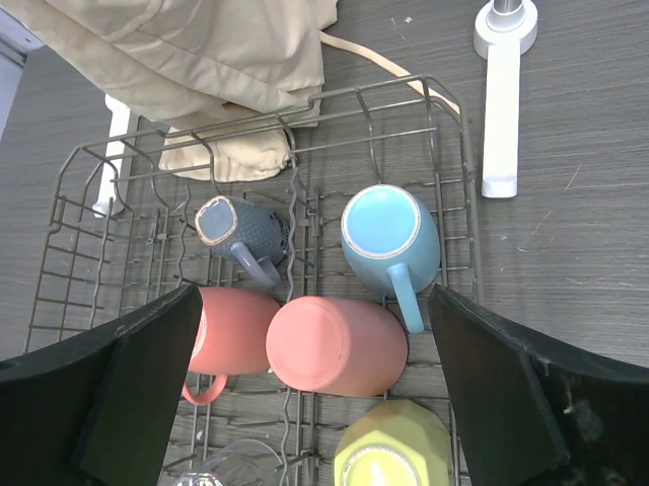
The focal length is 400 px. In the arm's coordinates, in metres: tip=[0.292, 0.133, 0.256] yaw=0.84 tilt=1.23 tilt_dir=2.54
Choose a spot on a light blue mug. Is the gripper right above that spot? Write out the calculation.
Light blue mug: at (390, 238)
Spot straight below the gripper: (408, 346)
Gap right in the image ≈ 0.008 m (measured in the arm's xy plane; from this camera angle, the point appears left of the landing spot)
Gap up in the image ≈ 0.066 m
Image right, in the arm's axes = (cos(yaw), sin(yaw)) = (cos(0.84), sin(0.84)) = (0.667, 0.745)
Image up, in the arm's axes = (-sin(yaw), cos(yaw)) = (-0.745, 0.667)
Move = gap right × image right + gap up × image up = 0.008 × (0.667, 0.745) + 0.066 × (-0.745, 0.667) = (-0.044, 0.050) m
Target = tip + move = (0.292, 0.133) + (-0.044, 0.050) = (0.248, 0.183) m
Distance to move = √((-0.044)² + 0.050²) = 0.067 m
Lined up (within 0.02 m)? 0.067 ≥ 0.02, so no
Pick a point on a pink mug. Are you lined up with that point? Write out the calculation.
Pink mug: at (337, 346)
Spot straight below the gripper: (408, 346)
Gap right in the image ≈ -0.026 m
Gap up in the image ≈ -0.010 m
Image right, in the arm's axes = (cos(yaw), sin(yaw)) = (cos(0.84), sin(0.84)) = (0.667, 0.745)
Image up, in the arm's axes = (-sin(yaw), cos(yaw)) = (-0.745, 0.667)
Move = gap right × image right + gap up × image up = -0.026 × (0.667, 0.745) + (-0.010) × (-0.745, 0.667) = (-0.010, -0.026) m
Target = tip + move = (0.292, 0.133) + (-0.010, -0.026) = (0.282, 0.107) m
Distance to move = √((-0.010)² + (-0.026)²) = 0.028 m
Lined up (within 0.02 m)? 0.028 ≥ 0.02, so no
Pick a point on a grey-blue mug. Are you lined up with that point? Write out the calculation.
Grey-blue mug: at (244, 232)
Spot straight below the gripper: (408, 346)
Gap right in the image ≈ -0.128 m
Gap up in the image ≈ 0.099 m
Image right, in the arm's axes = (cos(yaw), sin(yaw)) = (cos(0.84), sin(0.84)) = (0.667, 0.745)
Image up, in the arm's axes = (-sin(yaw), cos(yaw)) = (-0.745, 0.667)
Move = gap right × image right + gap up × image up = -0.128 × (0.667, 0.745) + 0.099 × (-0.745, 0.667) = (-0.159, -0.029) m
Target = tip + move = (0.292, 0.133) + (-0.159, -0.029) = (0.133, 0.104) m
Distance to move = √((-0.159)² + (-0.029)²) = 0.162 m
Lined up (within 0.02 m)? 0.162 ≥ 0.02, so no
